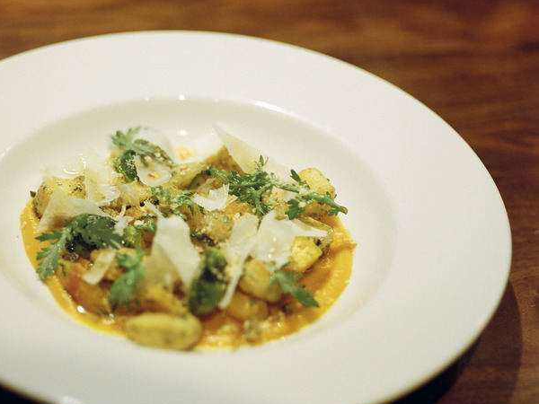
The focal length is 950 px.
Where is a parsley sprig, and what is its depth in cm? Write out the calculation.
Position in the image: (266, 187)
Edges: (212, 172), (345, 208)
Size in pixels = √((345 − 212)² + (208 − 172)²) = 138 px
Real size ≈ 6.3 cm
Depth = focal length × real size / size in pixels = 950 × 6.3 / 138 = 43.4 cm
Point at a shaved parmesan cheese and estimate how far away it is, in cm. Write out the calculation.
Position in the image: (238, 252)
Edges: (223, 309), (249, 214)
Size in pixels = √((249 − 223)² + (309 − 214)²) = 98 px
Real size ≈ 4.2 cm
Depth = focal length × real size / size in pixels = 950 × 4.2 / 98 = 40.7 cm
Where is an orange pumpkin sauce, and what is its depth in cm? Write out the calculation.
Position in the image: (217, 320)
Edges: (48, 287), (339, 295)
Size in pixels = √((339 − 48)² + (295 − 287)²) = 291 px
Real size ≈ 12.3 cm
Depth = focal length × real size / size in pixels = 950 × 12.3 / 291 = 40.2 cm
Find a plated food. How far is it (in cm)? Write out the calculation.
Position in the image: (188, 241)
Edges: (21, 225), (349, 258)
Size in pixels = √((349 − 21)² + (258 − 225)²) = 330 px
Real size ≈ 14.3 cm
Depth = focal length × real size / size in pixels = 950 × 14.3 / 330 = 41.2 cm
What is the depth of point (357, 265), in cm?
42.6
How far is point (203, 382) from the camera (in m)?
0.332
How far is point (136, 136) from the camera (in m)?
0.470
